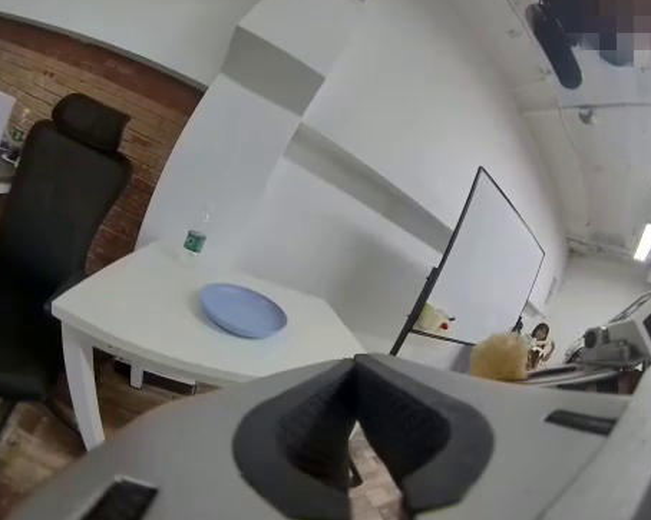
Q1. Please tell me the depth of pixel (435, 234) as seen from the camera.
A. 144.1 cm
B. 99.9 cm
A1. A. 144.1 cm

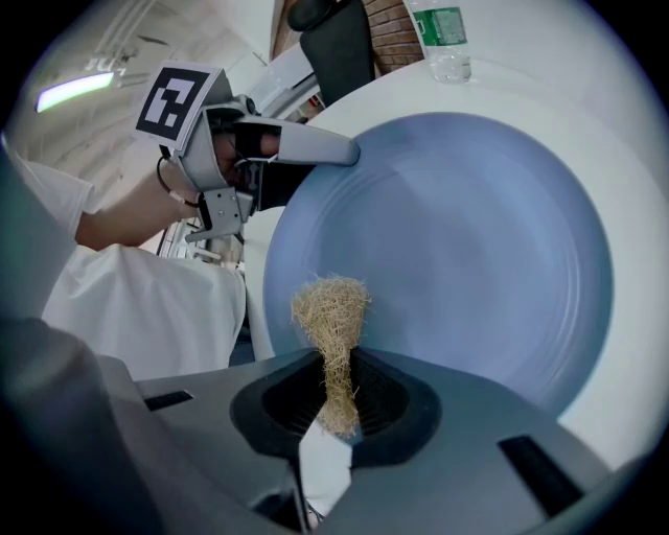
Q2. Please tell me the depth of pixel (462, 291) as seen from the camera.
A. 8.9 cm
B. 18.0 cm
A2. A. 8.9 cm

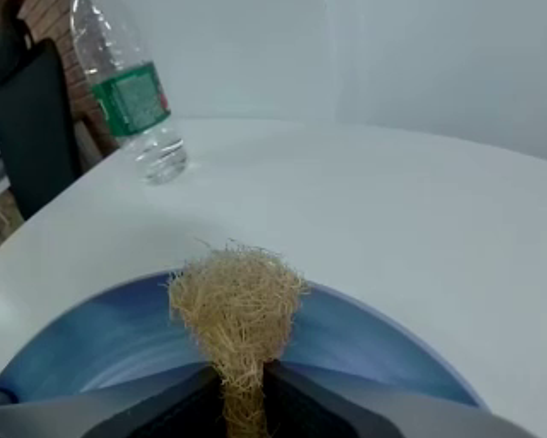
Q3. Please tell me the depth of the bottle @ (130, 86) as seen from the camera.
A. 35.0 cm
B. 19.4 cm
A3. B. 19.4 cm

